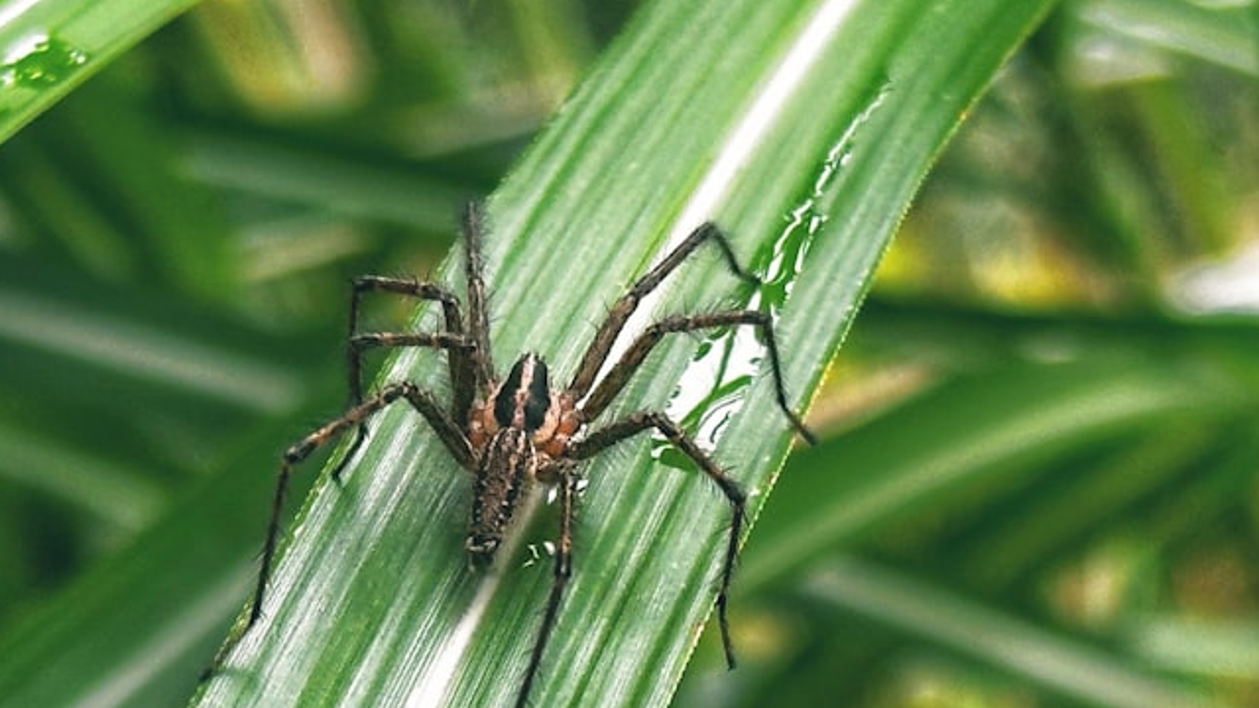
the spider near 530,421 grip opening - 3.2 centimeters
the spider near 530,421 depth (from camera) - 13.2 centimeters
